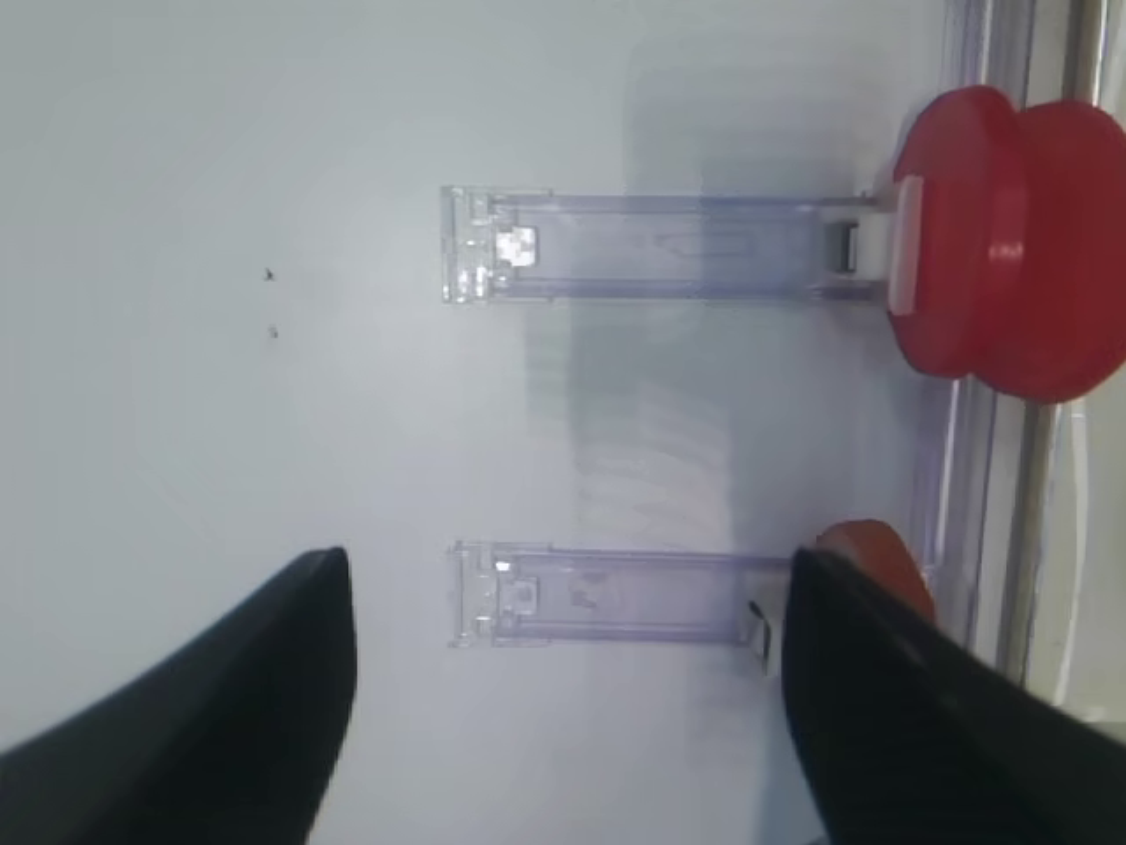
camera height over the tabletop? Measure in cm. The camera is 29.9 cm above the tabletop.
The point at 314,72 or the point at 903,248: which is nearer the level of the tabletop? Of the point at 314,72 and the point at 903,248, the point at 314,72 is lower.
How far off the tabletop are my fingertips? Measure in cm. The fingertips are 18.5 cm off the tabletop.
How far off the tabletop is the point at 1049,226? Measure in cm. The point at 1049,226 is 5.9 cm above the tabletop.
